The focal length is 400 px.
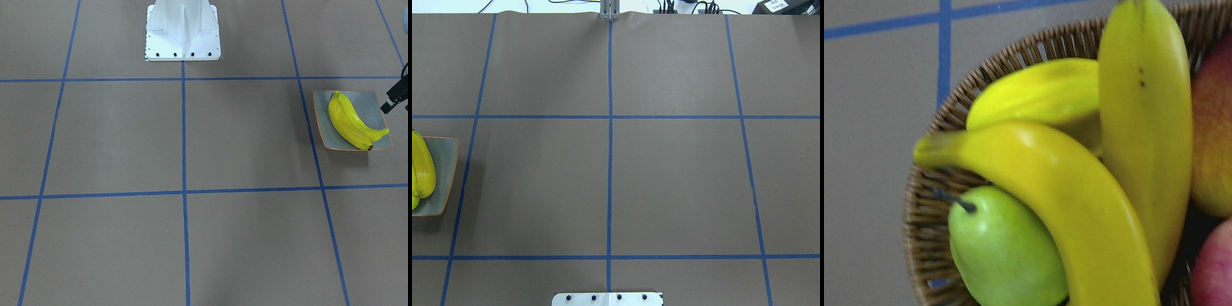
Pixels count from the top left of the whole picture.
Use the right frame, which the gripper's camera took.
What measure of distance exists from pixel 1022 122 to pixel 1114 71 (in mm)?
47

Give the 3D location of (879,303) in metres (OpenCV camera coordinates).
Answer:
(-0.100, 0.101, 0.267)

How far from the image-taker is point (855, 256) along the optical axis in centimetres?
27.9

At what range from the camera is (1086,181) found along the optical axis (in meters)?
0.170

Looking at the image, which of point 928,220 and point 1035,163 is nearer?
point 1035,163

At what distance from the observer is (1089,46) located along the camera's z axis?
0.260 m

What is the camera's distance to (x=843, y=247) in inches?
11.12

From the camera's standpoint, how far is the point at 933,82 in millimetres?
307

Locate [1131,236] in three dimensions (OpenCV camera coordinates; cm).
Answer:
(4.2, 3.4, 16.5)

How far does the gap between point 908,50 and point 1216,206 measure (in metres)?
0.246

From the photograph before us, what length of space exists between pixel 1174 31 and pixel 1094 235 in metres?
0.088

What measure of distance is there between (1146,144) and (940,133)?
10.5cm

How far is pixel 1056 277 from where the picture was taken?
0.622 feet

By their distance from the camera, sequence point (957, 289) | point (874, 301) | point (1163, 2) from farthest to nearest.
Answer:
point (1163, 2) → point (874, 301) → point (957, 289)

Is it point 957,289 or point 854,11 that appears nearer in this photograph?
point 957,289

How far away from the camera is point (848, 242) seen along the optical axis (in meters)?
0.283

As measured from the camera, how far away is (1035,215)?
186mm
